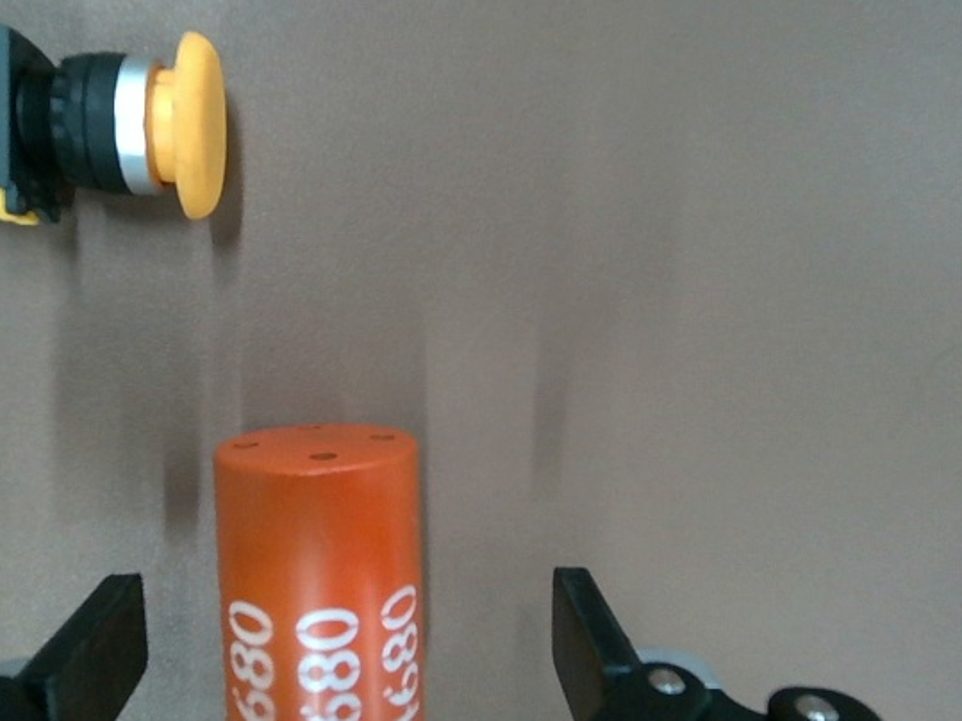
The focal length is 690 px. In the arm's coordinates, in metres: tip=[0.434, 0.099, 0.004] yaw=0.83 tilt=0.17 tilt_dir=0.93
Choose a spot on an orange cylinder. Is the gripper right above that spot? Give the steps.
Orange cylinder: pixel (322, 588)
Spot straight below the gripper: (353, 587)
Offset right in the image ~ -0.008 m
Offset up in the image ~ 0.012 m
Image right, in the arm's axes = (cos(yaw), sin(yaw)) = (cos(0.83), sin(0.83)) = (0.675, 0.738)
Image up, in the arm's axes = (-sin(yaw), cos(yaw)) = (-0.738, 0.675)
Move = offset right * image right + offset up * image up = -0.008 * (0.675, 0.738) + 0.012 * (-0.738, 0.675) = (-0.014, 0.002) m
New position = tip + move = (0.434, 0.099) + (-0.014, 0.002) = (0.420, 0.101) m
Length of the move = sqrt((-0.014)**2 + 0.002**2) = 0.014 m
Lined up (within 0.02 m)? 0.014 < 0.02, so yes
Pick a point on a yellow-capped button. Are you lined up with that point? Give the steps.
Yellow-capped button: pixel (36, 111)
Spot straight below the gripper: (353, 587)
Offset right in the image ~ -0.062 m
Offset up in the image ~ 0.109 m
Image right, in the arm's axes = (cos(yaw), sin(yaw)) = (cos(0.83), sin(0.83)) = (0.675, 0.738)
Image up, in the arm's axes = (-sin(yaw), cos(yaw)) = (-0.738, 0.675)
Move = offset right * image right + offset up * image up = -0.062 * (0.675, 0.738) + 0.109 * (-0.738, 0.675) = (-0.122, 0.028) m
New position = tip + move = (0.434, 0.099) + (-0.122, 0.028) = (0.312, 0.127) m
Length of the move = sqrt((-0.122)**2 + 0.028**2) = 0.125 m
Lined up (within 0.02 m)? 0.125 >= 0.02, so no
